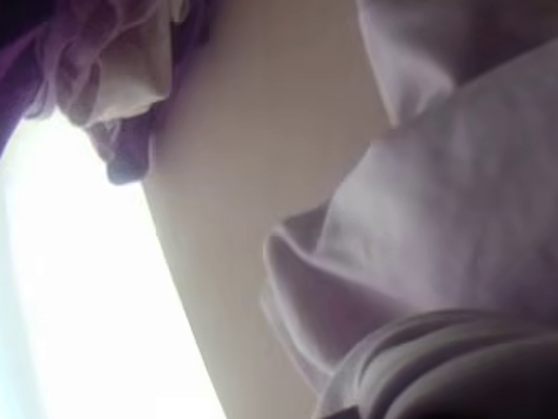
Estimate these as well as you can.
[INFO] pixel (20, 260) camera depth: 23.4 inches
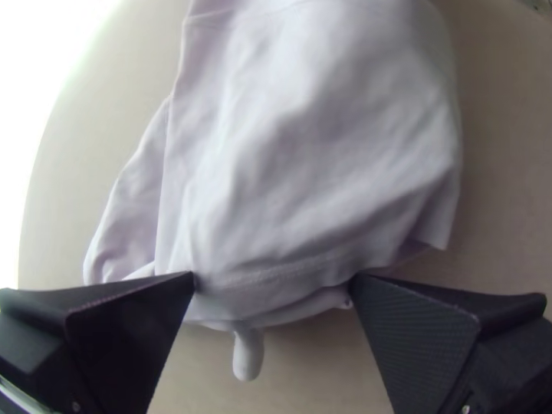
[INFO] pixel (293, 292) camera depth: 4.1 inches
